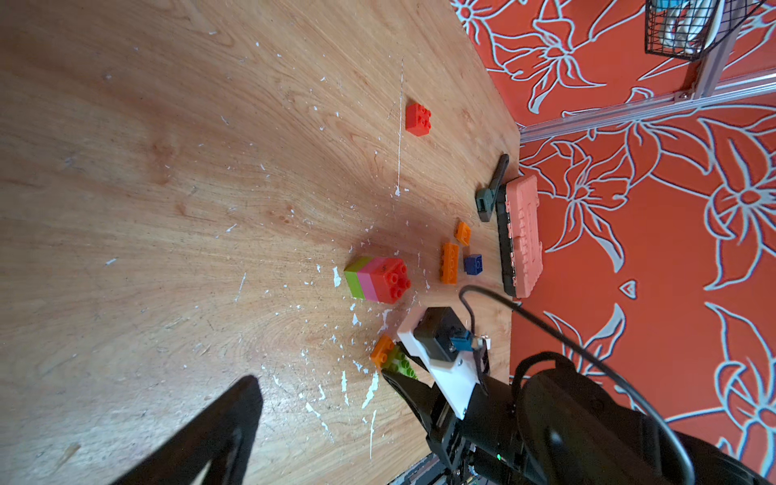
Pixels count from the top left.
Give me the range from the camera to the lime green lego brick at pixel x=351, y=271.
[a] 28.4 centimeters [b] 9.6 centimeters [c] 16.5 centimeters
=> a
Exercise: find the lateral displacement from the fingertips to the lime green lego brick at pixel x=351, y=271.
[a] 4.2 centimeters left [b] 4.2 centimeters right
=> a
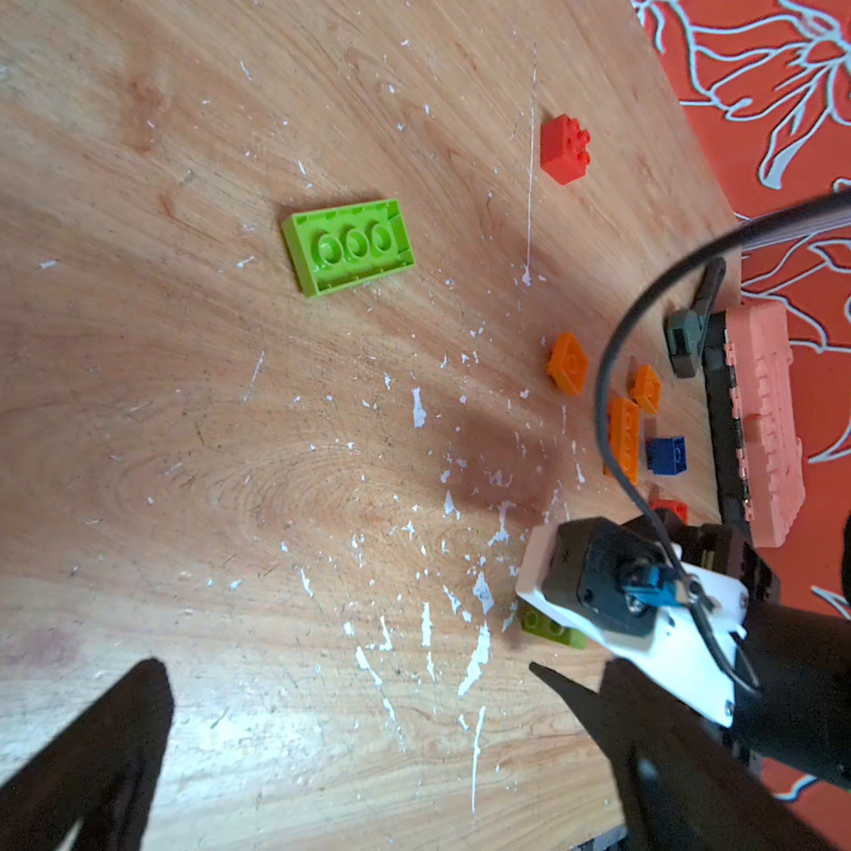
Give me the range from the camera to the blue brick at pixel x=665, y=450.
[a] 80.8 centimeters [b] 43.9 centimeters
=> b
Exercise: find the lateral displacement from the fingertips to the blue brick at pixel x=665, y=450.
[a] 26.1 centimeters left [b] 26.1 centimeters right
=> b
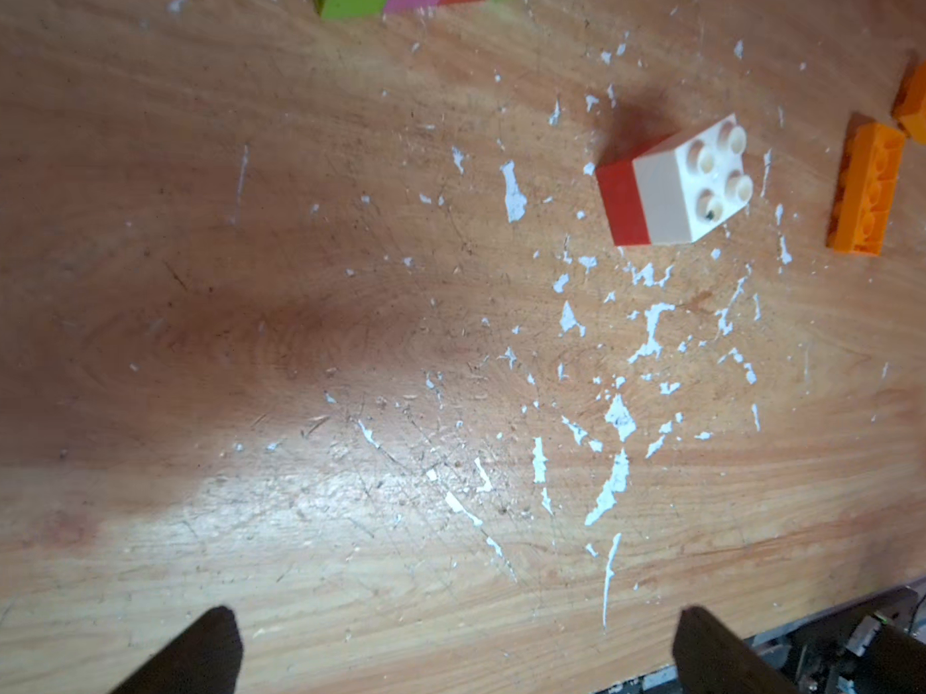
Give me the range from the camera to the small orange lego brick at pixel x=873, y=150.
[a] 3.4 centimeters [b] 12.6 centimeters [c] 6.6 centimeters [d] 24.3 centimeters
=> d
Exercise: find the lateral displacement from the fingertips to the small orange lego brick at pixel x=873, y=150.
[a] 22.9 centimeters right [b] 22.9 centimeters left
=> a
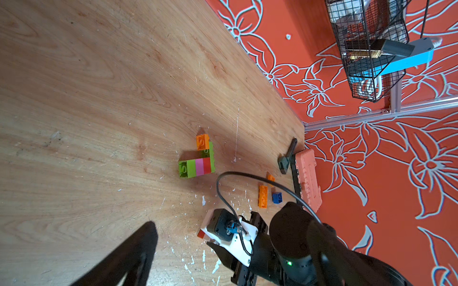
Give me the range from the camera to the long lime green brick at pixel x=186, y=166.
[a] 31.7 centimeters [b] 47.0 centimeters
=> a
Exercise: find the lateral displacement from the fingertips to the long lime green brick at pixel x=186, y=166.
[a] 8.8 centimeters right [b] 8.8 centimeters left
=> b
